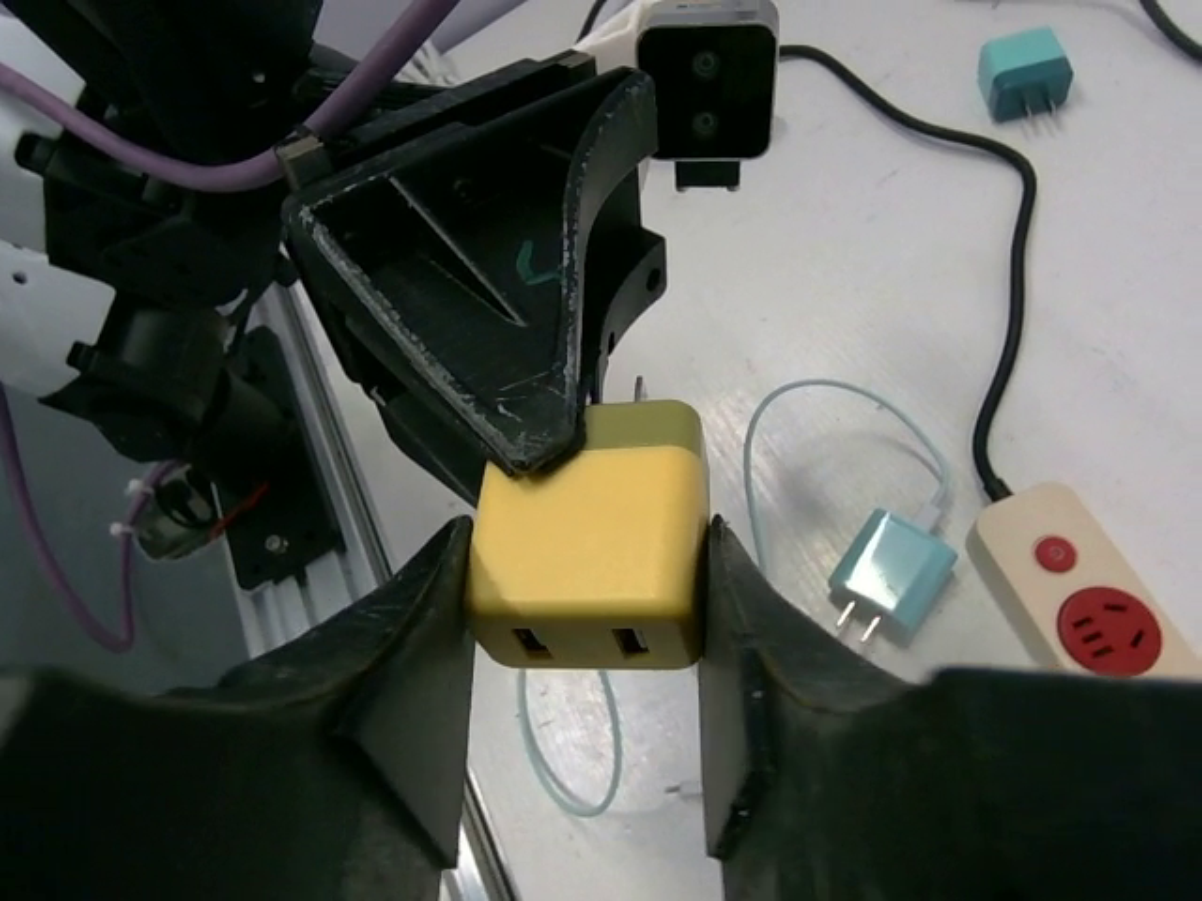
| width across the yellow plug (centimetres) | 3.9 |
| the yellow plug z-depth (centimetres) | 12.0 |
